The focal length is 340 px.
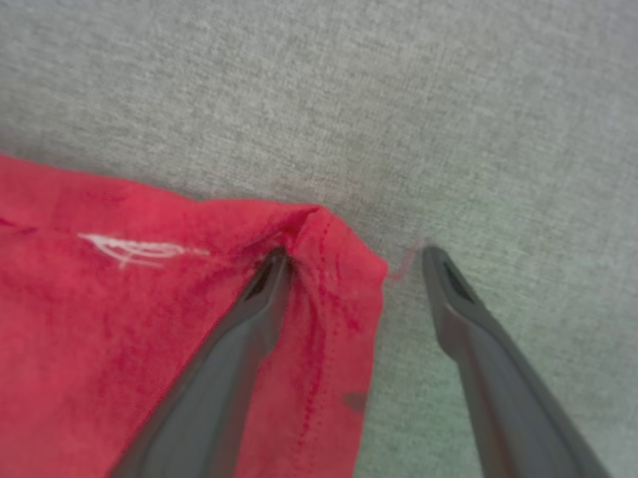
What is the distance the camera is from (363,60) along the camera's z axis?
0.299 ft

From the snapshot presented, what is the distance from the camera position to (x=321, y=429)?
101 millimetres

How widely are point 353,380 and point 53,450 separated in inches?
3.36

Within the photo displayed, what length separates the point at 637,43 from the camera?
0.097 metres

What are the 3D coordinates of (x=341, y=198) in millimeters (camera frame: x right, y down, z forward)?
(6, -12, 93)

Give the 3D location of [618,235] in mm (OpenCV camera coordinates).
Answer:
(99, -1, 99)

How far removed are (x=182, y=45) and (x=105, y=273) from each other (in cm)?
6.3

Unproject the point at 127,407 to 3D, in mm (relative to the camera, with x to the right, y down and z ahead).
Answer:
(-52, 46, 95)

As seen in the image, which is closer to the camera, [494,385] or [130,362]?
[494,385]

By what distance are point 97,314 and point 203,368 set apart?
4.3cm

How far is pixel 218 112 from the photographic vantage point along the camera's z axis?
9.0 cm

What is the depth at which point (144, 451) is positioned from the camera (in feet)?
0.182

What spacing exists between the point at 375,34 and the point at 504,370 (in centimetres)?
9.1

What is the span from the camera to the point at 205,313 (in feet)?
0.310

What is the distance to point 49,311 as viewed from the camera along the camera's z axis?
0.091 m

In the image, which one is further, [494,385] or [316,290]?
[316,290]

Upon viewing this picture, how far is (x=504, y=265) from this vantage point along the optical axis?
9.8 cm

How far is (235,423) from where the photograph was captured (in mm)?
68

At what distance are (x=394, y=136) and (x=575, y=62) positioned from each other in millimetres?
65

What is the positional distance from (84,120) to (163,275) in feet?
0.146
